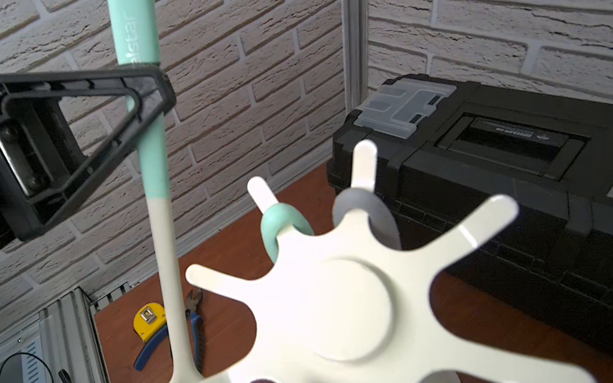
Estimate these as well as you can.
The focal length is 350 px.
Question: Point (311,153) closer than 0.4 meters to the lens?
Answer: no

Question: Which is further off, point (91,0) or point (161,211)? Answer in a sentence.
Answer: I'd go with point (91,0).

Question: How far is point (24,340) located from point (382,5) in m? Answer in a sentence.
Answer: That's roughly 0.894 meters.

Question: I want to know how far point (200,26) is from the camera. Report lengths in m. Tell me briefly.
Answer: Close to 0.581 meters.

